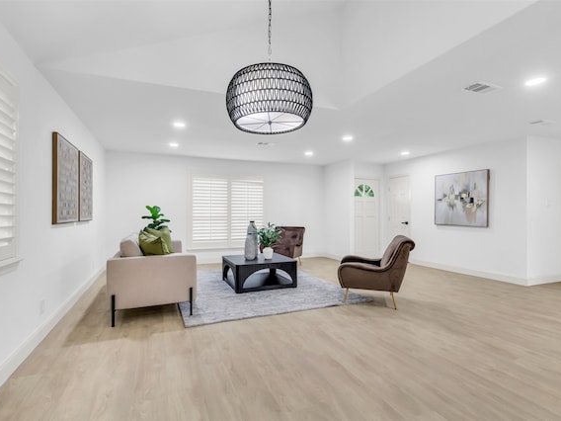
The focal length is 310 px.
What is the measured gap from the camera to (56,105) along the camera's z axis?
317 centimetres

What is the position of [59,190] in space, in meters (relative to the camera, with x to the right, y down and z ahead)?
(-2.27, -0.21, 3.11)

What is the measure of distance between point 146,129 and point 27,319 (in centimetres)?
303

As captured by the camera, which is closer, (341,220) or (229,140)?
(229,140)

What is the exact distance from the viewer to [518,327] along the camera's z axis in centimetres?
323

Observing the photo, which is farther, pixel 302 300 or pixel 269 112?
pixel 302 300

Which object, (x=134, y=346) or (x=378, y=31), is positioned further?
(x=378, y=31)

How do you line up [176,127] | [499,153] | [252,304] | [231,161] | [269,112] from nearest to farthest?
1. [269,112]
2. [252,304]
3. [176,127]
4. [499,153]
5. [231,161]

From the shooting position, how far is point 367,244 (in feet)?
25.7

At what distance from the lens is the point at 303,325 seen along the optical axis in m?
3.19

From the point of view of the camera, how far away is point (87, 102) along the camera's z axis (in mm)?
3456

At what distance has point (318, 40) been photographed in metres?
3.74

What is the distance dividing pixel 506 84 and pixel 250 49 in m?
2.58

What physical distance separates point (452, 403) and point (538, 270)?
14.9 ft

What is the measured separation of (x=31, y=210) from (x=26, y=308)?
0.79 meters

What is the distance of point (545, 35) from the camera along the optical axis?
2189mm

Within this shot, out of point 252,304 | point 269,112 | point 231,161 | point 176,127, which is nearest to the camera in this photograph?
point 269,112

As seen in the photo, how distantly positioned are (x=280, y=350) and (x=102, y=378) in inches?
52.7

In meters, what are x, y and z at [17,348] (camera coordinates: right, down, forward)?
(-1.97, 1.03, 2.26)

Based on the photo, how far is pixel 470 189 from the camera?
581 centimetres

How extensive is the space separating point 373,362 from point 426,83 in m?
2.56

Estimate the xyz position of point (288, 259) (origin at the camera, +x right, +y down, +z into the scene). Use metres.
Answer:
(0.12, 0.76, 4.81)

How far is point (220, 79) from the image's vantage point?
3.23m
